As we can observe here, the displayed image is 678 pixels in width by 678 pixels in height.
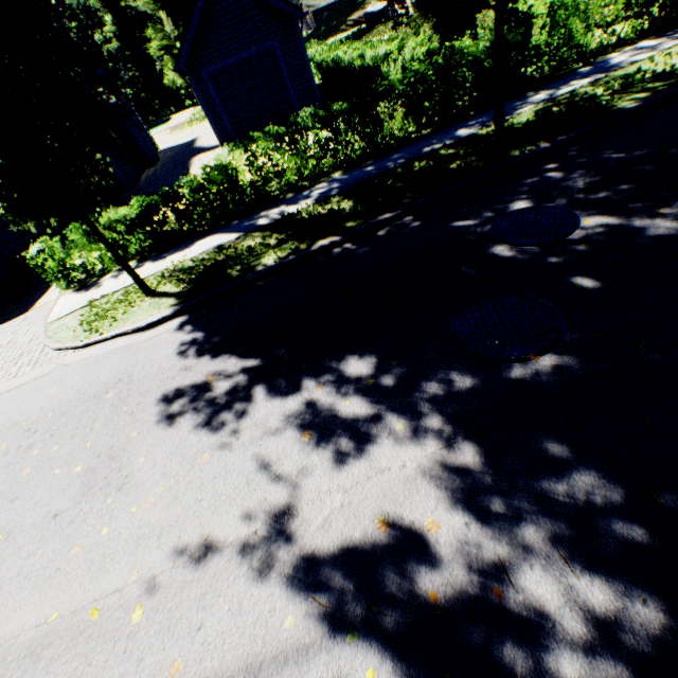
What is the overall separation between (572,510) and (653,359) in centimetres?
166

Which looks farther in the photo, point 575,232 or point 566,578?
point 575,232

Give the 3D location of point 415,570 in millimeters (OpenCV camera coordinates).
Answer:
(567, 1708, 2502)

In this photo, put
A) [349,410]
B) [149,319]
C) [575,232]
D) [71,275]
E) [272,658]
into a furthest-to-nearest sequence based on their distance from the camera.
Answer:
[71,275] > [149,319] > [575,232] > [349,410] > [272,658]

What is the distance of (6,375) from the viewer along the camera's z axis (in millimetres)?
6688

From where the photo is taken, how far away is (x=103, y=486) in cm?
399

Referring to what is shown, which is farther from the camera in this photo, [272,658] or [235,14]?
[235,14]

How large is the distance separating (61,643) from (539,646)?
148 inches

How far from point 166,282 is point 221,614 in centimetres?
637

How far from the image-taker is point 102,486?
3998 millimetres

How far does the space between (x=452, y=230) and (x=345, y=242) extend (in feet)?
6.30

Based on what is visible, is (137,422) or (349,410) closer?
(349,410)

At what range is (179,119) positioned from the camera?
37781mm

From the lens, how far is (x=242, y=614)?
2645mm

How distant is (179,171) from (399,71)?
10767 millimetres

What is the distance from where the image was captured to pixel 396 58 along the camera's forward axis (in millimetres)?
12766

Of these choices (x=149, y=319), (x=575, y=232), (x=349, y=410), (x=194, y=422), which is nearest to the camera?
(x=349, y=410)

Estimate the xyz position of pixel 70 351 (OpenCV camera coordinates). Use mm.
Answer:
(-5245, 238, 6621)

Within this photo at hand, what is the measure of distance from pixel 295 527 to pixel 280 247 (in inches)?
207

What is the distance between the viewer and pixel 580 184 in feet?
17.6

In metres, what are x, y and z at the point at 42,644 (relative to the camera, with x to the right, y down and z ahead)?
(-2.57, 2.66, 2.95)

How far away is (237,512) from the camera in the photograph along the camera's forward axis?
3.25 meters

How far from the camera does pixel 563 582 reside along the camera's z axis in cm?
222
